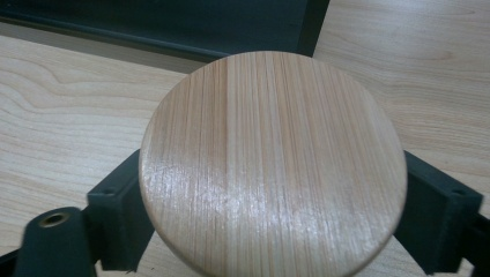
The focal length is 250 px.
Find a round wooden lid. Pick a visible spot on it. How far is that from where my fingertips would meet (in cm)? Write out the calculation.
Where the fingertips would meet: at (264, 152), depth ≈ 11.2 cm
Round wooden lid: at (272, 167), depth ≈ 5.3 cm
Forward = object depth − fingertip depth = 5.3 − 11.2 = -5.9 cm
Right of the fingertips ≈ -0.3 cm
Down from the fingertips ≈ 0.0 cm
Straight-line distance = √(forward² + right² + down²) = √((-5.9)² + (-0.3)² + 0.0²) = 5.9 cm
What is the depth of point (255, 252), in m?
0.045
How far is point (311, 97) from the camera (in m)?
0.062
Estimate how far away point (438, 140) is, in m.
0.160
